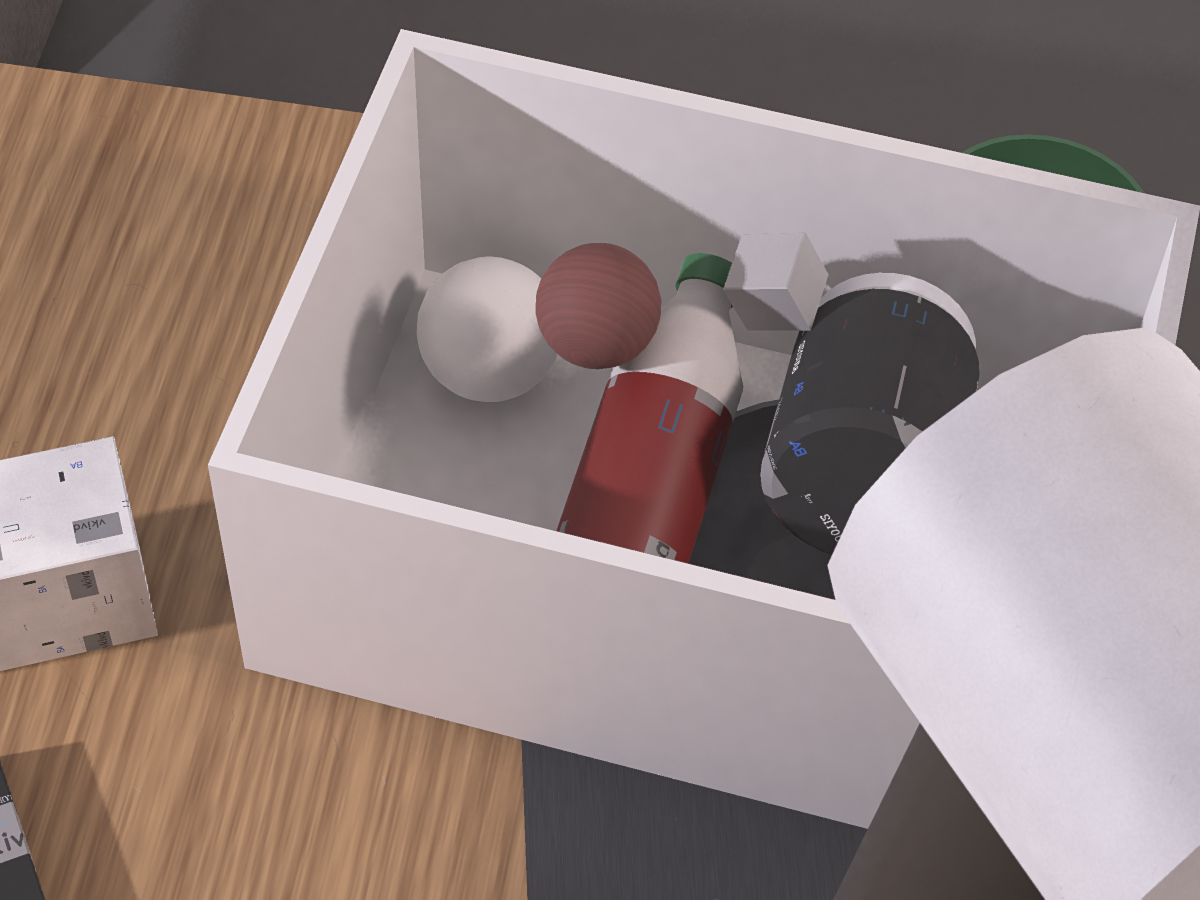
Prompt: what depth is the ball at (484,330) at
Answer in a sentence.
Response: The estimated depth of the ball at (484,330) from the camera is 1.217 m.

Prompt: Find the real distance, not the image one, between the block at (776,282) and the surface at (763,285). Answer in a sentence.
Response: The block at (776,282) and the surface at (763,285) sit about 0.006 m from each other.

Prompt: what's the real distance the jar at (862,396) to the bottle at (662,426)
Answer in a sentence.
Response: The direct distance between the jar at (862,396) and the bottle at (662,426) works out to 0.095 m.

